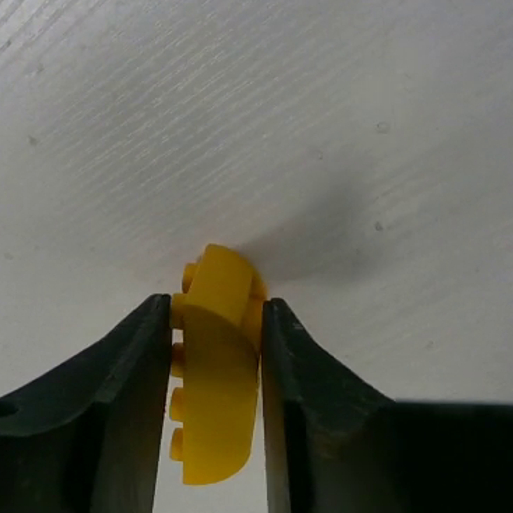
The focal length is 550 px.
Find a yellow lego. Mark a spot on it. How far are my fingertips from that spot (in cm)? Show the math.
Where the fingertips would meet: pixel (212, 308), depth ~ 14.9 cm
Yellow lego: pixel (218, 306), depth ~ 13.5 cm
Ahead = object depth - fingertip depth = 13.5 - 14.9 = -1.4 cm
Right of the fingertips ~ 0.2 cm
Down from the fingertips ~ -0.2 cm
Total distance = sqrt(ahead**2 + right**2 + down**2) = sqrt((-1.4)**2 + 0.2**2 + (-0.2)**2) = 1.4 cm
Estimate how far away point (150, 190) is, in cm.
15.1
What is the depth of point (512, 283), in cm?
15.0
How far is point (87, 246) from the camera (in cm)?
16.2
